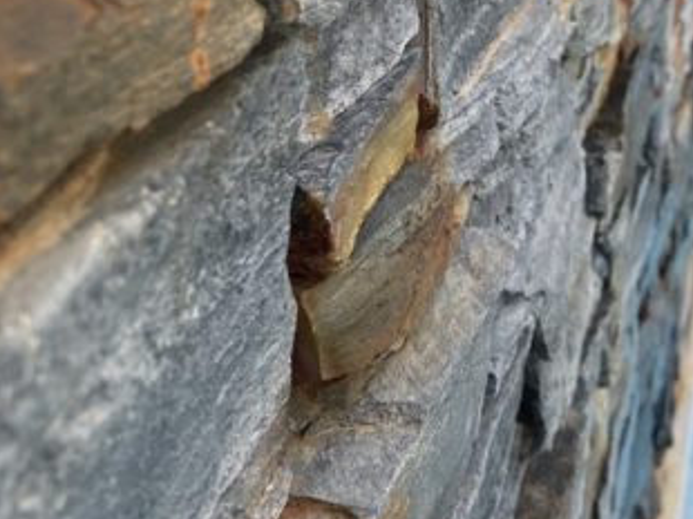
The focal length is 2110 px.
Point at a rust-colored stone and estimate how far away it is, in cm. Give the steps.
Position in the image: (381, 278)
Opposite edges: (309, 381), (445, 180)
Size in pixels = √((445 − 309)² + (381 − 180)²) = 243 px
Real size ≈ 8.1 cm
Distance from the camera = focal length × real size / size in pixels = 2110 × 8.1 / 243 = 70.3 cm
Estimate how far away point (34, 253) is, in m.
0.490
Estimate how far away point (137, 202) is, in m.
0.522
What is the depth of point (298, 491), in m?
0.647
